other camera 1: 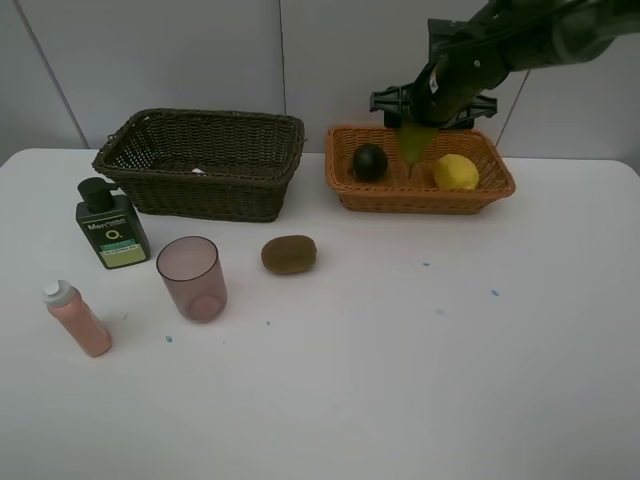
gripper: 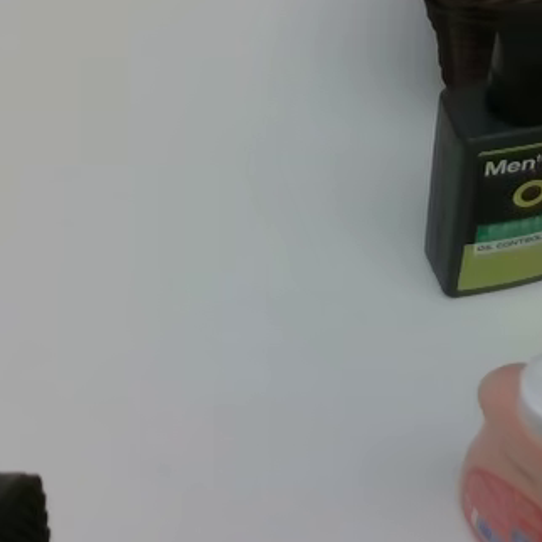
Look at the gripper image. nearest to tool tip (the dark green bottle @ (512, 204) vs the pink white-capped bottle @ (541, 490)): the pink white-capped bottle
